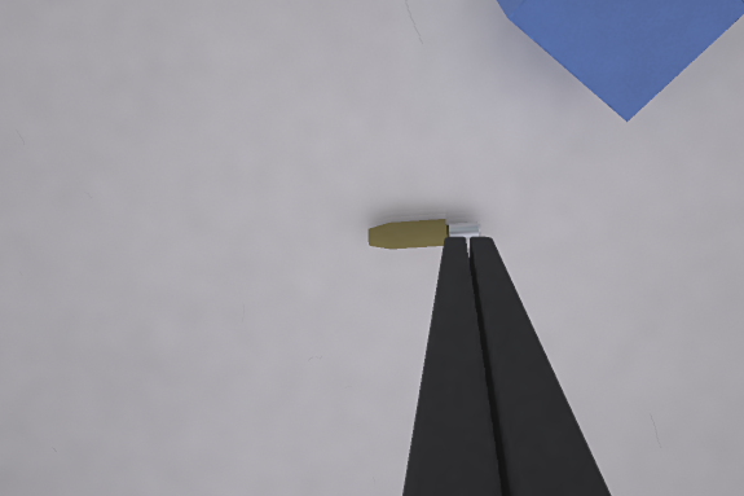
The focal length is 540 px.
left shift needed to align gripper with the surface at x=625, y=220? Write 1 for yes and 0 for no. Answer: 0
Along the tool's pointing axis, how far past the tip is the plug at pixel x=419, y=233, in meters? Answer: Roughly 0.05 m.
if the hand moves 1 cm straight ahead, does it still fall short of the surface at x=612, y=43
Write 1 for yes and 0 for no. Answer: 1
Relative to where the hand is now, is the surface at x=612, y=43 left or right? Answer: Right, I think.
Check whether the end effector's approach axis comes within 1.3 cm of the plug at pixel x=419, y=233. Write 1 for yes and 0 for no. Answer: 0
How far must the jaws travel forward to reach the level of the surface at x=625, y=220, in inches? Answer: The surface at x=625, y=220: 2 in.
